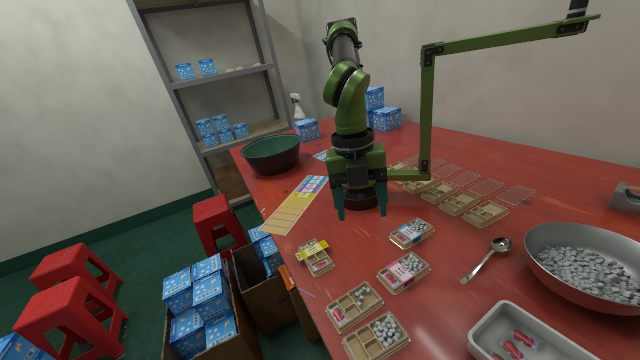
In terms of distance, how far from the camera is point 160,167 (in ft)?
7.755

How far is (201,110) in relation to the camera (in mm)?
2344

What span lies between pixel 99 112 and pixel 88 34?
1.919ft

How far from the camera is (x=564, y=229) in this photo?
52.9cm

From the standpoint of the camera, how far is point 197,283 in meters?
1.022

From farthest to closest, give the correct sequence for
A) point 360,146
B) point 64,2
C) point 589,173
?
point 64,2
point 589,173
point 360,146

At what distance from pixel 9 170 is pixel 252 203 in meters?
1.899

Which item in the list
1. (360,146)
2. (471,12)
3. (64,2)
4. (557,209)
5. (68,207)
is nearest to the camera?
(360,146)

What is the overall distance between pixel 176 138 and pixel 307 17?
68.81 inches

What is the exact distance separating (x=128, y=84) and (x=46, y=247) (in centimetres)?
168.7

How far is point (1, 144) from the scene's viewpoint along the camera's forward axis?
72.14 inches

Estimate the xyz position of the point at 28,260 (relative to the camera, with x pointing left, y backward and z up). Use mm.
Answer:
(2646, -2157, -731)

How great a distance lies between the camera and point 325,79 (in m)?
2.445

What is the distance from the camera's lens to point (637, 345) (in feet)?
1.255

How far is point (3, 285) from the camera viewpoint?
2014 mm

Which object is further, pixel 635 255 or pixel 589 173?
pixel 589 173

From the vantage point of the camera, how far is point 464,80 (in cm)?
119.2

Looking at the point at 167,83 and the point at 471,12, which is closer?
the point at 471,12

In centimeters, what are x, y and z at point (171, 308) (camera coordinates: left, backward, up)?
(63.2, -101.1, -54.7)

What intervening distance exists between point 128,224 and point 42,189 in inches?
26.87

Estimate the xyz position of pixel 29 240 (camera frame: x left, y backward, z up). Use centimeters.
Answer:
(258.6, -211.6, -53.8)

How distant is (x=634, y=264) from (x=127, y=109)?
292.6 cm

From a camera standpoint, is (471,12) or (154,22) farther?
(154,22)
